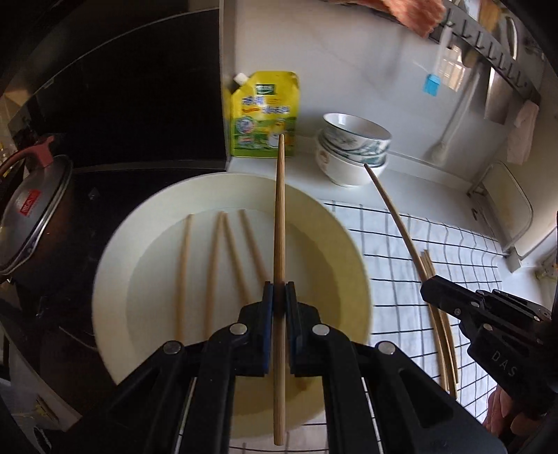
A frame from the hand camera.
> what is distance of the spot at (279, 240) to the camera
About 142mm.
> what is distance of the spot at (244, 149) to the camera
About 403mm.
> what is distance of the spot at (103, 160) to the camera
About 367mm.
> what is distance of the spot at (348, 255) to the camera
About 226mm.
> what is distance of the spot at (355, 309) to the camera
About 201mm.
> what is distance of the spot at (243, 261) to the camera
About 256mm.
